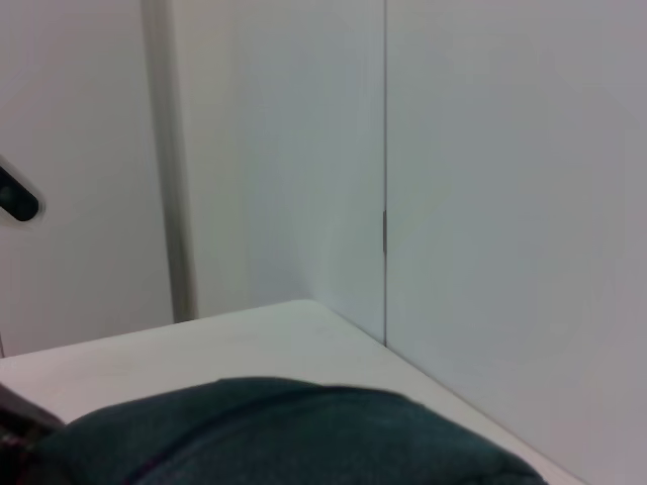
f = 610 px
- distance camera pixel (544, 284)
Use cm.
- Roughly 44 centimetres.
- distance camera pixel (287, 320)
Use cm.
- Roughly 76 centimetres.
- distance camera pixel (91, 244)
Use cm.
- Roughly 131 centimetres.
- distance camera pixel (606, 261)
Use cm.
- Roughly 39 centimetres.
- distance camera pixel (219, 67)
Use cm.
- Roughly 92 centimetres.
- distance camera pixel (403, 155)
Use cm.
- Roughly 55 centimetres.
